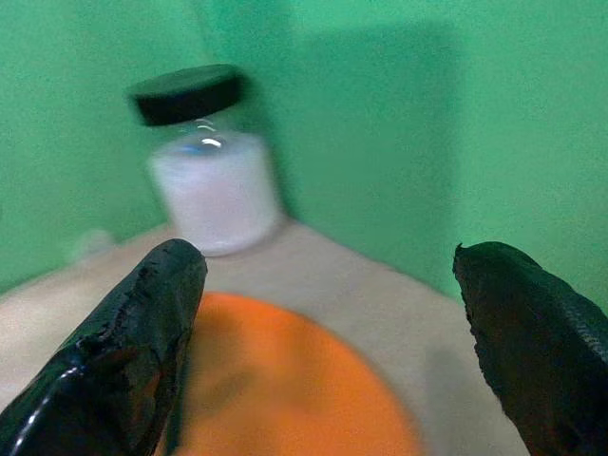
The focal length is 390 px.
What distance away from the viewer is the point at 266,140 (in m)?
0.362

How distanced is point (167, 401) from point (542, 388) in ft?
0.227

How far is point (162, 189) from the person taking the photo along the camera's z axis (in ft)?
1.162

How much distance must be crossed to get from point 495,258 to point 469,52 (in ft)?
0.482

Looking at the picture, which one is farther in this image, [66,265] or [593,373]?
[66,265]

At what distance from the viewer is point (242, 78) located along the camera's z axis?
32.6cm

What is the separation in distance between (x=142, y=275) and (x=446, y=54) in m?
0.191

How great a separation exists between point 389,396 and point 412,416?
0.64 inches

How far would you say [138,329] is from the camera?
0.215 ft

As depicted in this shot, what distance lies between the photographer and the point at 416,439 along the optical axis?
0.190m

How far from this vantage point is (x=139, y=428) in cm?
6.6

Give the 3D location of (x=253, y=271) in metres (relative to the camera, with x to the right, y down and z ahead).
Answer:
(-0.045, 0.043, 0.344)

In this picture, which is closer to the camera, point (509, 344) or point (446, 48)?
point (509, 344)

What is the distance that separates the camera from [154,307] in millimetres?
72

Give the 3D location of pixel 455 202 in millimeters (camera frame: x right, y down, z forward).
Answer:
(94, -12, 239)

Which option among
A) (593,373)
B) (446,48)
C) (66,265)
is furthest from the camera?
(66,265)

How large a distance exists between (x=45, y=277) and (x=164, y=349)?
1.274 feet

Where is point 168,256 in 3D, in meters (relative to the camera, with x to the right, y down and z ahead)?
(-0.031, 0.008, 0.088)

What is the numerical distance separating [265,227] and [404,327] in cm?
16.6

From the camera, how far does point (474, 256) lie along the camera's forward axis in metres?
0.091

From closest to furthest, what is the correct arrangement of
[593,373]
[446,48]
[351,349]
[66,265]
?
[593,373] → [446,48] → [351,349] → [66,265]

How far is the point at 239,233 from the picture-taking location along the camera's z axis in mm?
358

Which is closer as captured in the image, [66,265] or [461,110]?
[461,110]
